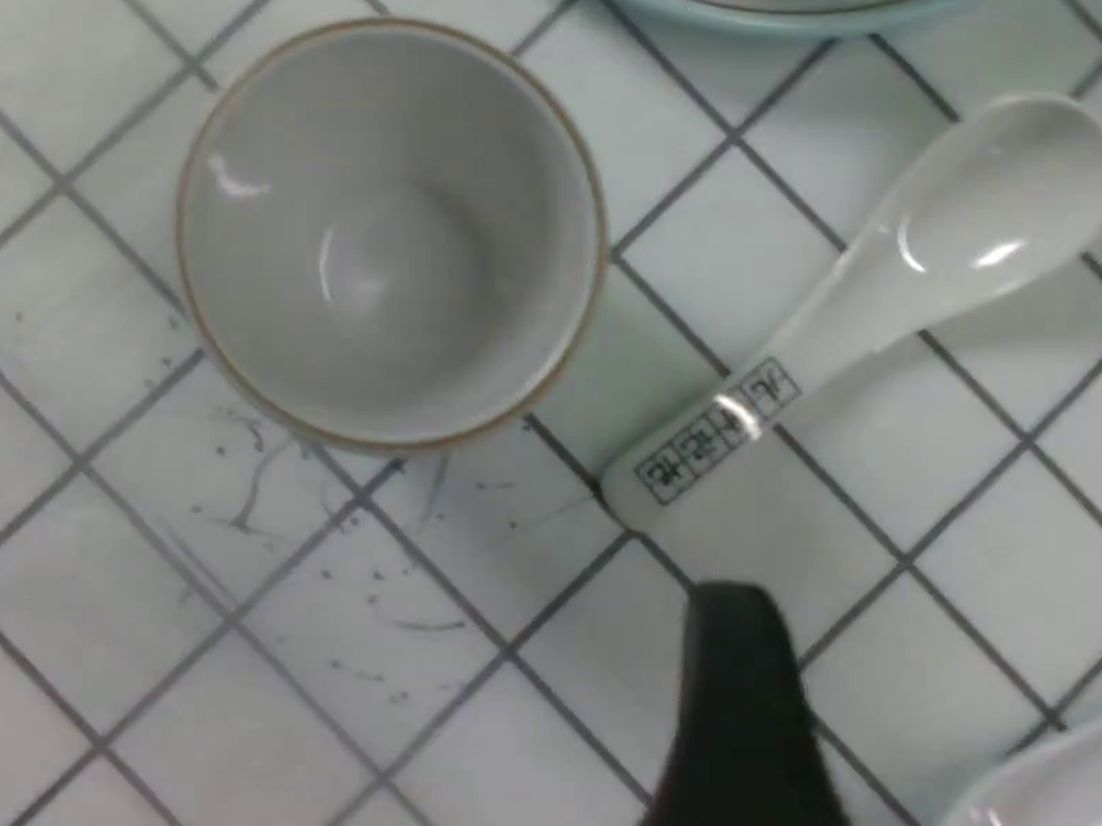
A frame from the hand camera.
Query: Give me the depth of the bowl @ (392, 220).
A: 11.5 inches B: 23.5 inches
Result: A
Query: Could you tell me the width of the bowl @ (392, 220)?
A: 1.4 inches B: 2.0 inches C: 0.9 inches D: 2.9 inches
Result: D
